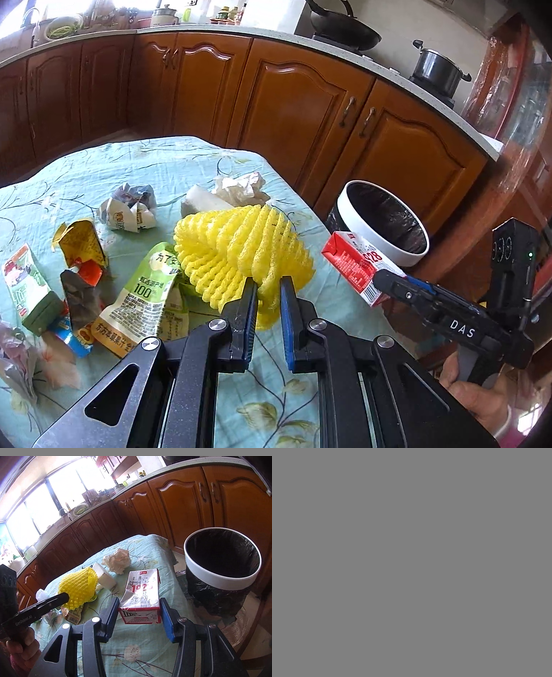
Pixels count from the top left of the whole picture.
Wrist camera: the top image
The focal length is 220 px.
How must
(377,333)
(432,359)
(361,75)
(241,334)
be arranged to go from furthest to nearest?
(432,359) → (361,75) → (377,333) → (241,334)

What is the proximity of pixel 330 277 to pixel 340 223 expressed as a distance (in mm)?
129

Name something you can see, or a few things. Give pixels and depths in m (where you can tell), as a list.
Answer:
- green juice pouch [144, 295]: 0.151 m
- yellow foam net [241, 256]
- green carton [29, 288]

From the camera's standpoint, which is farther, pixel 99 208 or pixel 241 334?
pixel 99 208

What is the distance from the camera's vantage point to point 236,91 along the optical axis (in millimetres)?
750

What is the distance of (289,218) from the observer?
1.014 feet

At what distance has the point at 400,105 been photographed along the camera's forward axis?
523 millimetres

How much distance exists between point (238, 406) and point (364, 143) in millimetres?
729

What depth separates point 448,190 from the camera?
566 mm

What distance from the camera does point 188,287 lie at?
173 mm

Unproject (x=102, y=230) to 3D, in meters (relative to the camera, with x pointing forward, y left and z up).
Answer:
(0.198, 0.200, -0.007)

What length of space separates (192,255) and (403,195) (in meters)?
0.72

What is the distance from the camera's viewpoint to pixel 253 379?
0.15 meters

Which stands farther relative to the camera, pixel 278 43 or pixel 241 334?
pixel 278 43

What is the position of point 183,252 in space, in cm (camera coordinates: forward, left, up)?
(15.4, 6.8, -2.1)

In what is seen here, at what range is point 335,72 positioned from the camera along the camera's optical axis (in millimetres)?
559

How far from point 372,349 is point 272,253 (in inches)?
2.93

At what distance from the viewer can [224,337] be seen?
0.07 metres
